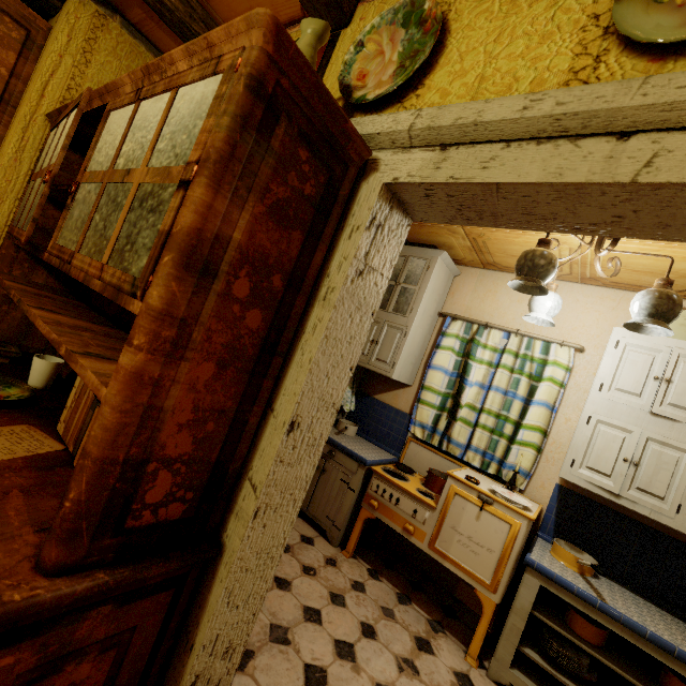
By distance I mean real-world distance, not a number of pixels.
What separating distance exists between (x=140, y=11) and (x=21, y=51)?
683 mm

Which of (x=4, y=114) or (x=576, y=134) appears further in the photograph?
(x=4, y=114)

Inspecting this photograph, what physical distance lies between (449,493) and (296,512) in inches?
70.9

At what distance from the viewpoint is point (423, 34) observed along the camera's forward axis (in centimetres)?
108

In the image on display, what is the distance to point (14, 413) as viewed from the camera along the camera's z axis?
50.1 inches

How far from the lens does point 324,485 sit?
317 cm

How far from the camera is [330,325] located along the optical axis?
1.01 meters

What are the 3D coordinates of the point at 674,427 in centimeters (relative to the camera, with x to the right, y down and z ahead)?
(205, 52, 212)

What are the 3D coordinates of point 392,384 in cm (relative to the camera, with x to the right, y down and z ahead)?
(55, 45, 376)

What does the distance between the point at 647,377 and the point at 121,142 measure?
3.06 meters

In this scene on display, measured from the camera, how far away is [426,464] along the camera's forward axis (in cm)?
330

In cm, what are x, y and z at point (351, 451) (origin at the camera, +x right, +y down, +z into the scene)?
(7, 97, 307)

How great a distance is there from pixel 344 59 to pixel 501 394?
2.78m

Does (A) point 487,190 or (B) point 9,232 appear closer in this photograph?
(A) point 487,190

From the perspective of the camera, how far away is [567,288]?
3.04 metres

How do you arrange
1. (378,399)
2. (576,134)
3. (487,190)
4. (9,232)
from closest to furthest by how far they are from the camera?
(576,134) → (487,190) → (9,232) → (378,399)

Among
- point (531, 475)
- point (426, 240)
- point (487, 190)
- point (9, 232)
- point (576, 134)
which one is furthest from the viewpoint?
point (426, 240)

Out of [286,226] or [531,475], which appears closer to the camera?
[286,226]

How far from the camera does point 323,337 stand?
3.28 feet

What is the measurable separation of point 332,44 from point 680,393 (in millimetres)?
2705

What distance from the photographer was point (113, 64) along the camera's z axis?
1956 millimetres

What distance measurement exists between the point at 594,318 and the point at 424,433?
177cm

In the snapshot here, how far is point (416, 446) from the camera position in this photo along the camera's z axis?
11.1 ft
